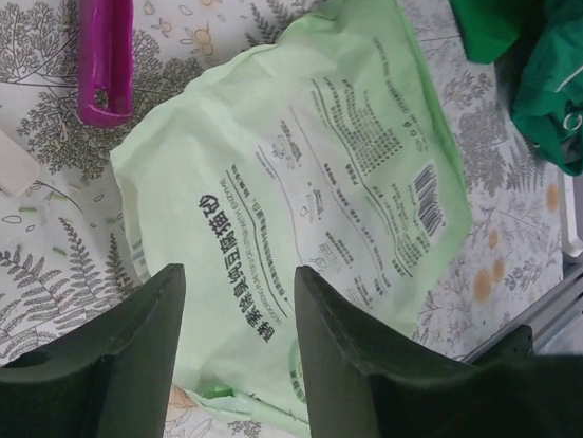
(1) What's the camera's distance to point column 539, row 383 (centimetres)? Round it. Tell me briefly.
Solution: Approximately 4 centimetres.
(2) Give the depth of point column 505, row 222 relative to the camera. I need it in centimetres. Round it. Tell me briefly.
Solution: Around 56 centimetres.
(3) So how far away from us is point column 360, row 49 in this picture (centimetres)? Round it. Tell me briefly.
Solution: Roughly 32 centimetres from the viewpoint.
